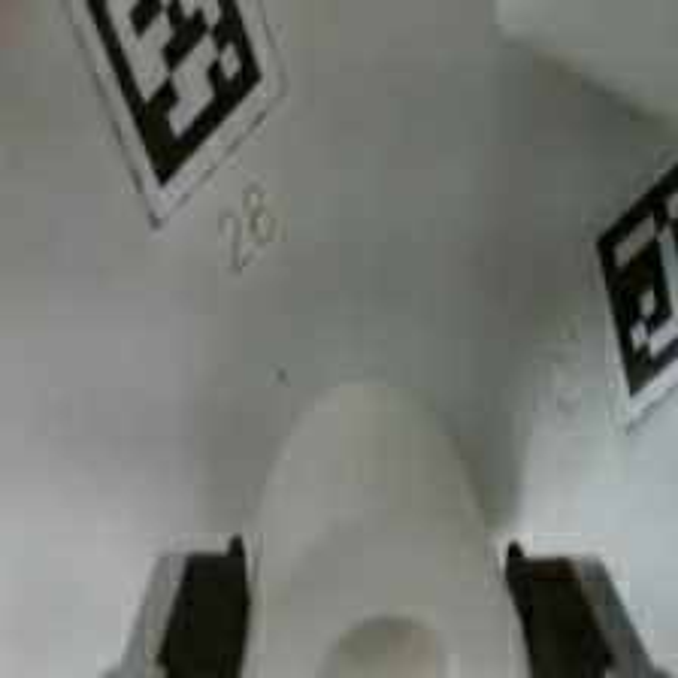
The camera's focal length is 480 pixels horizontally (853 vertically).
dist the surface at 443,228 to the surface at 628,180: 1.4 in.
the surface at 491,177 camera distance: 3.4 in.
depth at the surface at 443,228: 3.5 in.
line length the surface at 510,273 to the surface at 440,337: 0.6 in.
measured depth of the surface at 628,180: 3.5 in.
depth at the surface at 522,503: 3.9 in.
